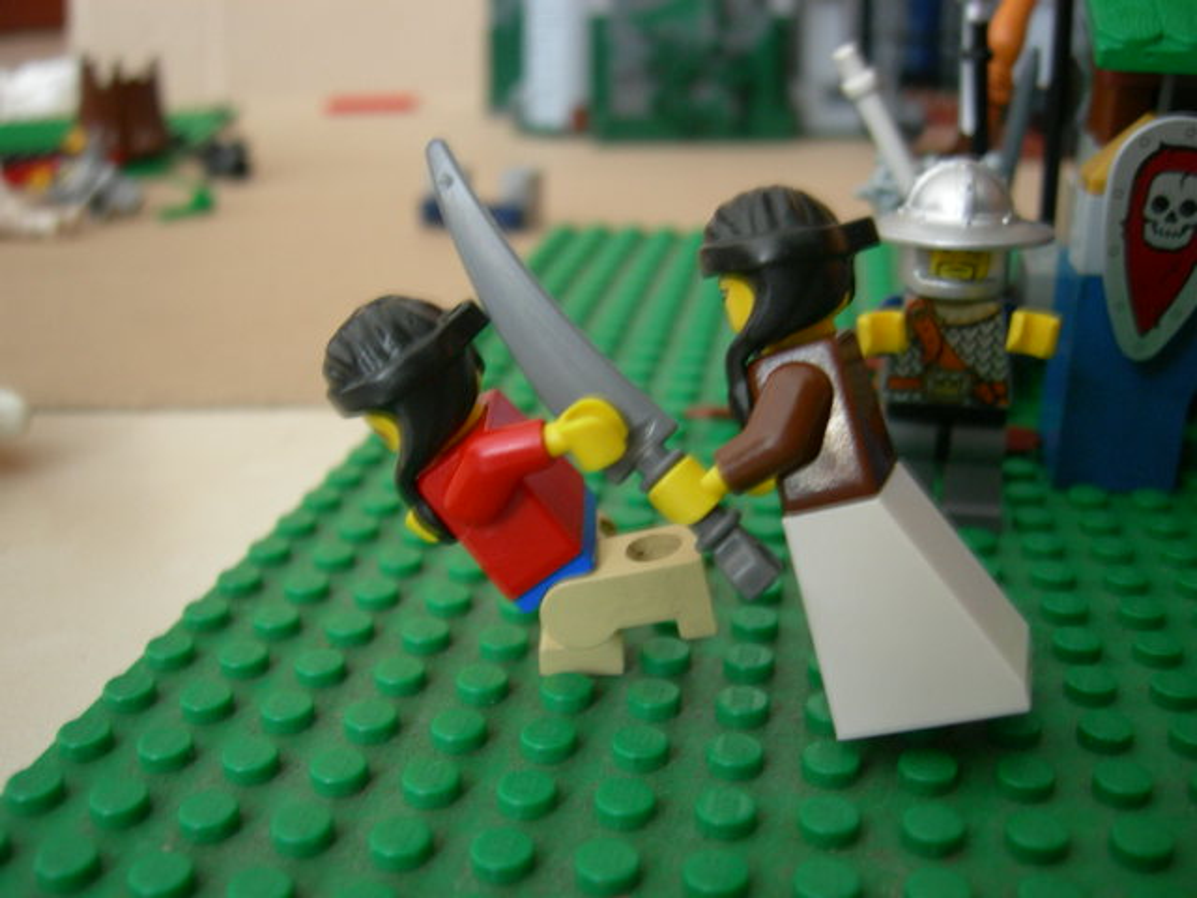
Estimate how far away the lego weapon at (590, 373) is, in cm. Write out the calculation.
Edges: (426, 156), (774, 584)
Actual span ≈ 4.6 cm
Span in pixels = √((774 - 426)² + (584 - 156)²) = 552 px
Focal length ≈ 1240 px
Distance from the camera = focal length · actual span / span in pixels = 1240 · 4.6 / 552 = 10.3 cm
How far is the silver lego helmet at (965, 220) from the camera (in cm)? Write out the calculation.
Edges: (906, 288), (1007, 186)
Actual span ≈ 1.6 cm
Span in pixels = √((1007 - 906)² + (288 - 186)²) = 144 px
Distance from the camera = focal length · actual span / span in pixels = 1240 · 1.6 / 144 = 13.8 cm
